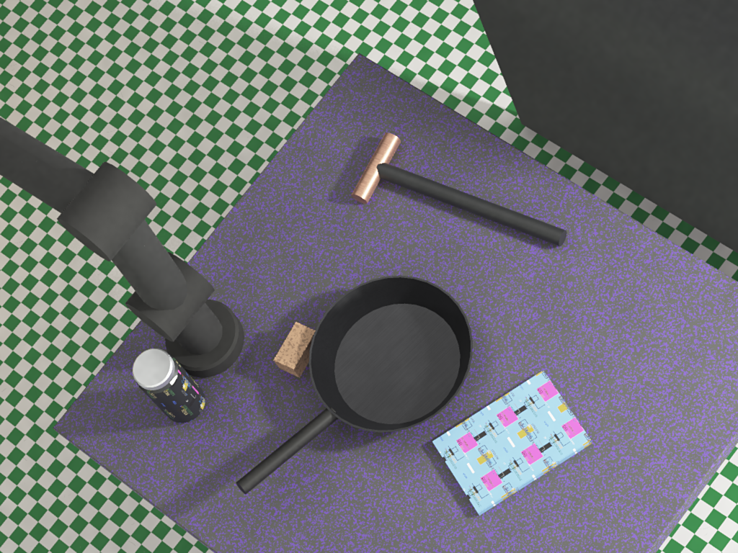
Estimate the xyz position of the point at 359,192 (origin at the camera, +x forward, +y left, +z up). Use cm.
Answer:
(321.2, 1.4, 12.5)

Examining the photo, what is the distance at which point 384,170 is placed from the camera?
10.556 ft

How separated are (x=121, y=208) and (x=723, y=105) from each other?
3.252 ft

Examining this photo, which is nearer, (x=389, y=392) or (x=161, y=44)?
(x=389, y=392)

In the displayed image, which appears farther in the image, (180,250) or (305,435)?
(180,250)

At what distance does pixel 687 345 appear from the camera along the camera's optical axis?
3015 millimetres

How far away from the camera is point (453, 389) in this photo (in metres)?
3.05

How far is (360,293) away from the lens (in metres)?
3.13

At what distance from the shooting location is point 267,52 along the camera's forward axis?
4158mm

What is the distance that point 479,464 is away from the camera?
9.871 feet

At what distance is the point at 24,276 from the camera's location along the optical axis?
4090 mm

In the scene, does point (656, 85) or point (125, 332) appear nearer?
point (656, 85)

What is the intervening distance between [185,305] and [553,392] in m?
0.53

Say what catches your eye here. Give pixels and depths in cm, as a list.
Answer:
- hammer (446, 194): 317.6 cm
- pan (382, 362): 311.6 cm

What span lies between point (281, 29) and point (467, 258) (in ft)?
3.79

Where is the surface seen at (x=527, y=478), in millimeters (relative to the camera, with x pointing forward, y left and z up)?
(2984, -218, -279)

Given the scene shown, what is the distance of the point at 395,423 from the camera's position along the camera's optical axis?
10.081ft

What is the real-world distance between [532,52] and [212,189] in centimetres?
76.9
